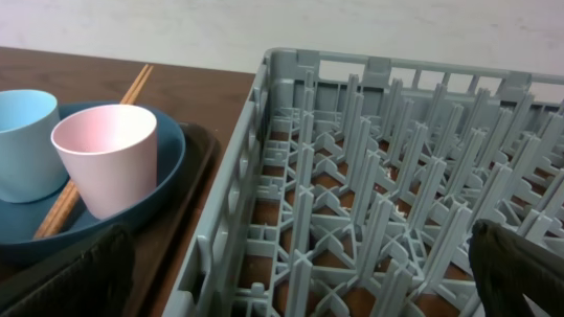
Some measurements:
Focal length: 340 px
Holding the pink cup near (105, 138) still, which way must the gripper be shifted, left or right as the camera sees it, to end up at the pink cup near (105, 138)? Left.
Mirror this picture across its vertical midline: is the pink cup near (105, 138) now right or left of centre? Right.
